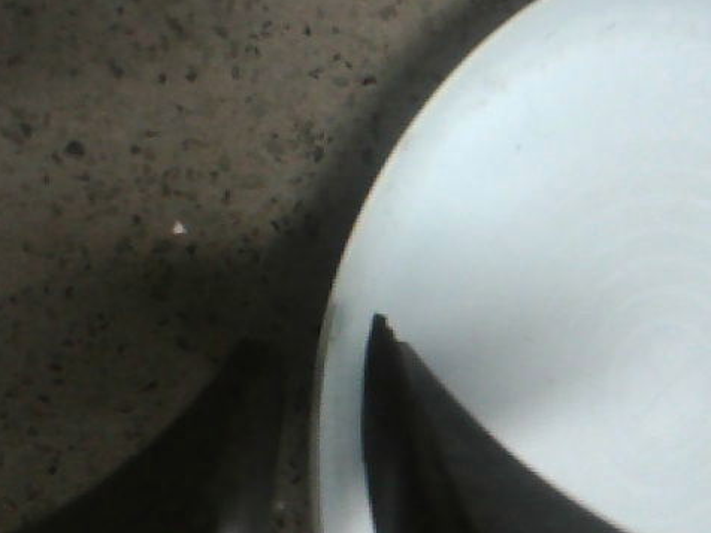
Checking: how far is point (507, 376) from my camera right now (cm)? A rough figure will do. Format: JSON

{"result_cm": 15}

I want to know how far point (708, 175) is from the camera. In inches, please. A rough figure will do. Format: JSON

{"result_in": 7}

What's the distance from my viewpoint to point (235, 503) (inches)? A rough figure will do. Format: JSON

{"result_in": 3}

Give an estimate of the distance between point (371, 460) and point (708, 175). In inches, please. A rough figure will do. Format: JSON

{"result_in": 4}

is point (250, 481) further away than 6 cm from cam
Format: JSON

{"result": true}

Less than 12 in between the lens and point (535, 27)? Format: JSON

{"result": true}

